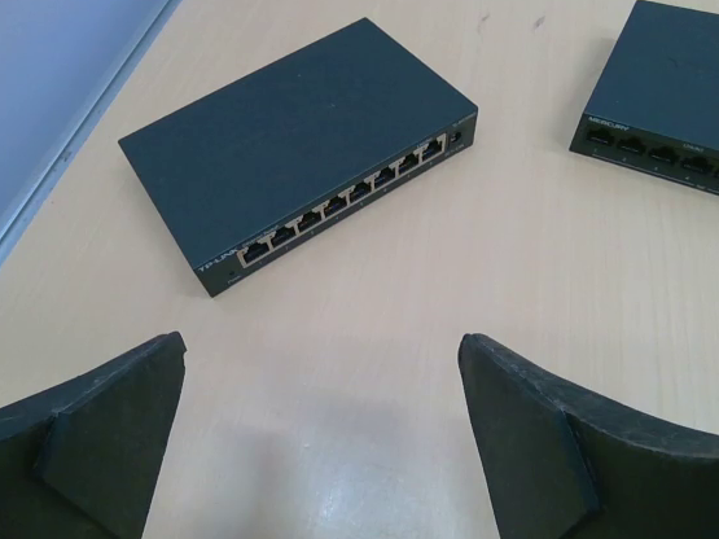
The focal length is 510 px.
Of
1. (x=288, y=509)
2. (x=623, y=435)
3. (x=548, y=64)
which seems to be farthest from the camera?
(x=548, y=64)

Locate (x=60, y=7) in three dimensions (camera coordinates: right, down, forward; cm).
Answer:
(-20.4, -17.9, 34.2)

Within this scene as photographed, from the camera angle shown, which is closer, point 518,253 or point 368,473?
point 368,473

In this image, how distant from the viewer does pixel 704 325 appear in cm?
20.8

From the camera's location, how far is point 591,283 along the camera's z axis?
0.729 ft

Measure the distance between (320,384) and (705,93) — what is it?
0.223 m

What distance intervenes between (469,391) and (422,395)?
0.197 ft

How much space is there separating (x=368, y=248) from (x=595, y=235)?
104 millimetres

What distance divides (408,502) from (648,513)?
0.438ft

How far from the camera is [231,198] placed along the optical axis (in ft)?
0.758

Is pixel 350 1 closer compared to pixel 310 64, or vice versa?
pixel 310 64

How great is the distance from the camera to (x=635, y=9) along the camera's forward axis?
279mm

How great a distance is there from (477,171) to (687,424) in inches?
5.61

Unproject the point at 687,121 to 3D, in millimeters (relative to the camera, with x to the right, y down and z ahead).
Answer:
(149, -67, 236)

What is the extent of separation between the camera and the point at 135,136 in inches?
10.14

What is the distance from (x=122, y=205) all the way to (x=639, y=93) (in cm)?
26.6

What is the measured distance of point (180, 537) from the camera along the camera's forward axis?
0.180m

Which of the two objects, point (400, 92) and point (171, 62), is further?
point (171, 62)

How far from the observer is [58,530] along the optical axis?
0.082 meters

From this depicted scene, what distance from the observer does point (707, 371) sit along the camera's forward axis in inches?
7.81

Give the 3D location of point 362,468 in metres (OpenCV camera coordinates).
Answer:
(0.001, 0.075, 0.189)

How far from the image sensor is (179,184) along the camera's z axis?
0.781 ft

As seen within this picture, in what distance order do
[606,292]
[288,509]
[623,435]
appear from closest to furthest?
[623,435], [288,509], [606,292]
